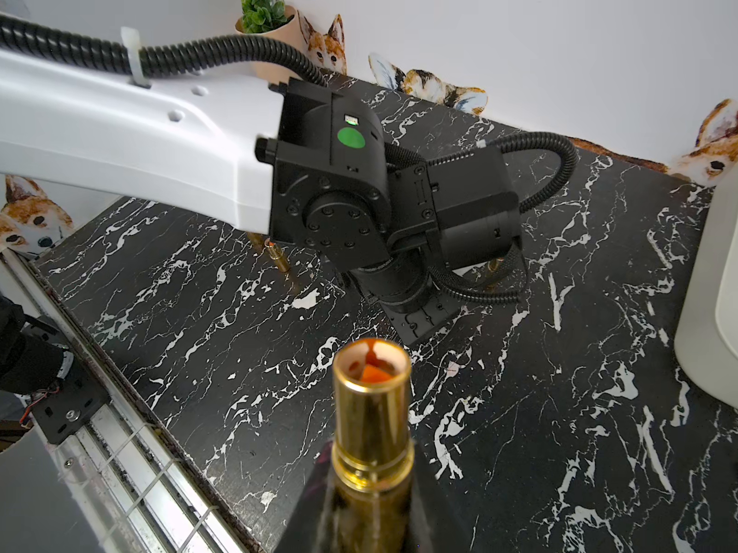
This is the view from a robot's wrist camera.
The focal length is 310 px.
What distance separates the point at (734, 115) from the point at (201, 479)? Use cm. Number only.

82

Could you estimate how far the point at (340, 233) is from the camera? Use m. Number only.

0.17

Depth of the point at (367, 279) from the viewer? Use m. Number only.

0.23

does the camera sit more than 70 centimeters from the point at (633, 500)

No.

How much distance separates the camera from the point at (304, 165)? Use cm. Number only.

14

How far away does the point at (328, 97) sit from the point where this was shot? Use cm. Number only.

18

